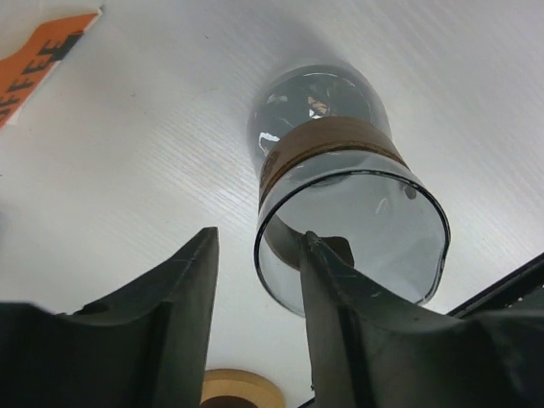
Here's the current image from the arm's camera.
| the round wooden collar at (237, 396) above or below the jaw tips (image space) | below |
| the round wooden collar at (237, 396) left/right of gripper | left |
